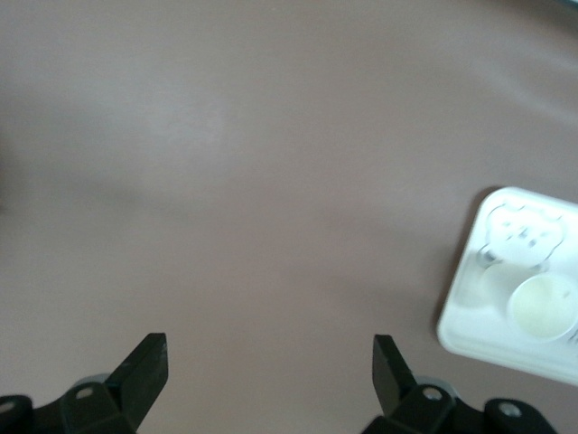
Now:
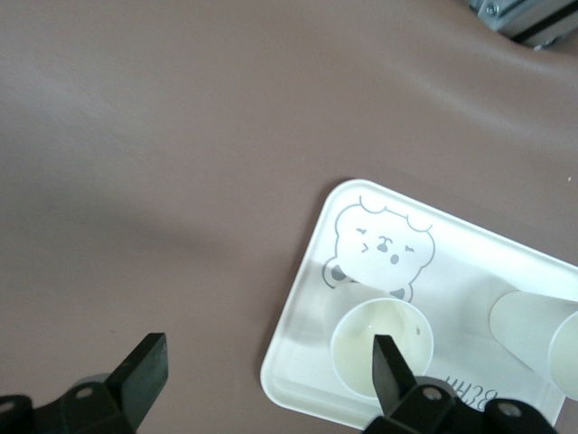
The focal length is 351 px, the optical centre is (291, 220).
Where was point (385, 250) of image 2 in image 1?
[525, 236]
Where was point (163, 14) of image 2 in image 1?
[353, 87]
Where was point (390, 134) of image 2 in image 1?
[525, 149]
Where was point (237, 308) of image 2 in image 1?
[417, 287]
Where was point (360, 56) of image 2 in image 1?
[499, 94]
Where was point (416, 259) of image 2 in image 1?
[550, 241]
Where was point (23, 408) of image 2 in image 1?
on the gripper
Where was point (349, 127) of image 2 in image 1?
[493, 148]
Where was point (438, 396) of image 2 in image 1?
on the gripper
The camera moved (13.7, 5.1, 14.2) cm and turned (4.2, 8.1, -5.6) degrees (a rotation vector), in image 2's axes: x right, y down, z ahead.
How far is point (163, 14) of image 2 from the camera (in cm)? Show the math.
In image 1: (353, 87)
Lens distortion: small
Without the rotation = (353, 87) rotated by (-4.2, -8.1, 5.6) degrees = (313, 122)
Shift in x = 313 - 163 = 150 px
Pixels from centre = 313 - 291 = 22 px
Depth = (focal length * move right - pixels from centre * move ahead) / shift = (351 * 13.7 - 22 * 14.2) / 150 = (4808.7 - 312.4) / 150 = 4496.3 / 150 = 30.0 cm
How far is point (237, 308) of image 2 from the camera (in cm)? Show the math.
In image 1: (417, 287)
Lens distortion: small
Without the rotation = (417, 287) rotated by (-4.2, -8.1, 5.6) degrees = (357, 320)
Shift in x = 357 - 237 = 120 px
Pixels from centre = 357 - 291 = 66 px
Depth = (focal length * move right - pixels from centre * move ahead) / shift = (351 * 13.7 - 66 * 14.2) / 120 = (4808.7 - 937.2) / 120 = 3871.5 / 120 = 32.3 cm
